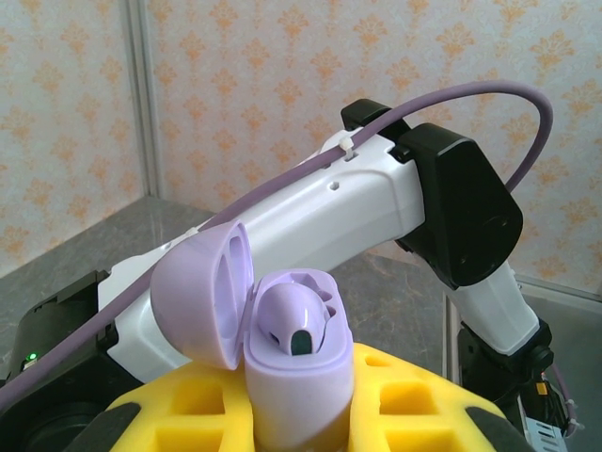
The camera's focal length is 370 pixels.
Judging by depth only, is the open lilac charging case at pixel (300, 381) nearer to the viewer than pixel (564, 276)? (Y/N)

Y

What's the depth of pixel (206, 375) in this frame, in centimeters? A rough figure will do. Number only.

7

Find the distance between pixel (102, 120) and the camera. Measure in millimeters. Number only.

757

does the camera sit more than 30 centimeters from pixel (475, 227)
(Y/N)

N

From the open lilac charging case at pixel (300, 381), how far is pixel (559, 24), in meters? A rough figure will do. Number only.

0.71

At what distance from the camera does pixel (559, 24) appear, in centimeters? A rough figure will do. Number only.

55

